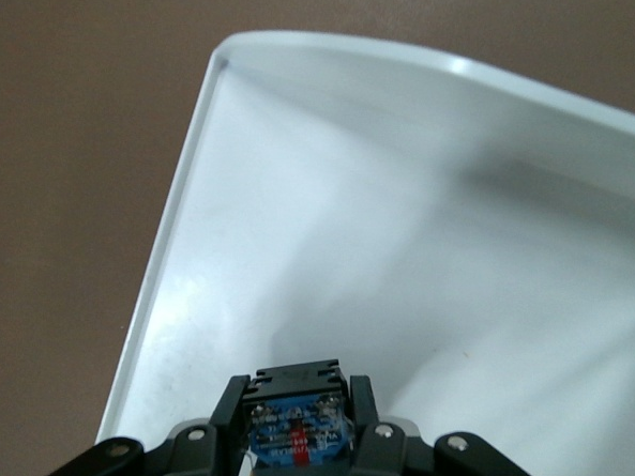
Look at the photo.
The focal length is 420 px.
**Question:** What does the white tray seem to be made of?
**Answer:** It seems to be made of smooth plastic.

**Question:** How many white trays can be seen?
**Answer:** One

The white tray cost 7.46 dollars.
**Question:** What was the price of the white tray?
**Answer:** 7.46 dollars

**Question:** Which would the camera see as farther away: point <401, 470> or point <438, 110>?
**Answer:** Probably point <438, 110>.

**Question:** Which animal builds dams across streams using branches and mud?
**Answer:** The beaver

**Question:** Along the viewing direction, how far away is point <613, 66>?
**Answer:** It's about 0.227 metres away.

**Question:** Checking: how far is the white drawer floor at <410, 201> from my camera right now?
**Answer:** The depth is 0.201 metres.

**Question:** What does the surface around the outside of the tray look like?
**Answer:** It is a plain brown surface.

